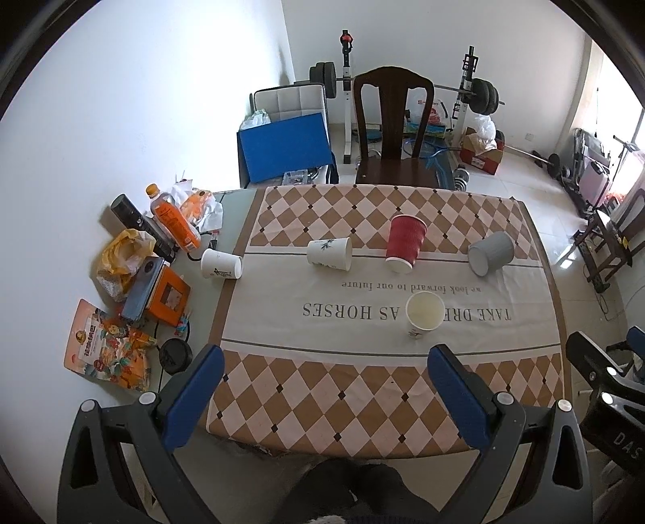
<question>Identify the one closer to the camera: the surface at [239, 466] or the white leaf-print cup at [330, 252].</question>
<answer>It's the white leaf-print cup at [330, 252].</answer>
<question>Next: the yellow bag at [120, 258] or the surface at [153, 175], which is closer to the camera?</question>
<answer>That's the yellow bag at [120, 258].</answer>
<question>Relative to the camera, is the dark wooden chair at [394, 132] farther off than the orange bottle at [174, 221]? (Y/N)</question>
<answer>Y</answer>
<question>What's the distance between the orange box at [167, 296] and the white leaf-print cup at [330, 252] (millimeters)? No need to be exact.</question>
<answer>Straight line: 396 millimetres.</answer>
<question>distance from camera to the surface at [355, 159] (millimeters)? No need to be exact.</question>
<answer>The depth is 1981 millimetres.</answer>
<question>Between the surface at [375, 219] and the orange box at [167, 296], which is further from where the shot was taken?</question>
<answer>The surface at [375, 219] is deeper.</answer>
